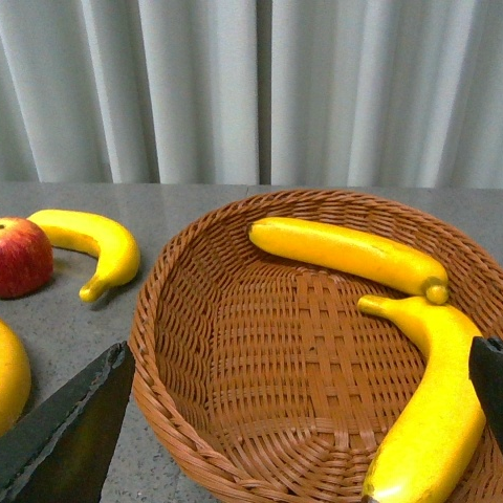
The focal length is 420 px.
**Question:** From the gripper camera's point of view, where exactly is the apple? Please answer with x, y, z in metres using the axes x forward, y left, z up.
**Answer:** [0.363, 0.216, 0.005]

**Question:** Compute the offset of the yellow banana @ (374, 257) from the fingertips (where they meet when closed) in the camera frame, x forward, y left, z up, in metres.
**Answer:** [0.254, -0.093, 0.022]

